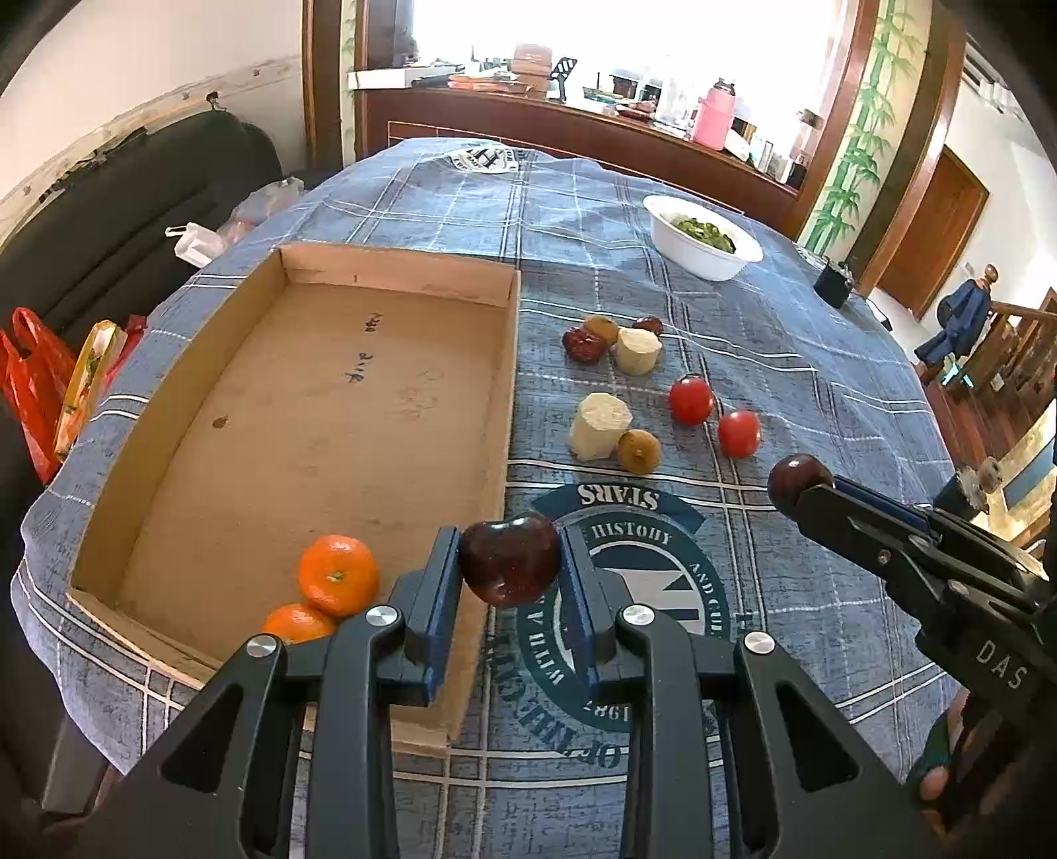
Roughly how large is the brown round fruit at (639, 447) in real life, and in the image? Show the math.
Physical size ≈ 2.6 cm
Edges: (639, 429), (639, 474)
Apparent size = 474 - 429 = 45 px
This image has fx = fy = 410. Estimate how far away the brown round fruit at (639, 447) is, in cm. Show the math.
Depth = focal length * physical size / apparent size = 410 * 2.6 / 45 = 23.7 cm
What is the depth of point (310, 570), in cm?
14.7
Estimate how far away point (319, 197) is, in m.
0.389
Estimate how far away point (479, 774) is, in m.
0.129
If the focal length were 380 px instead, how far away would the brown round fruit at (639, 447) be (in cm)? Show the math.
Depth = focal length * physical size / apparent size = 380 * 2.6 / 45 = 22.0 cm
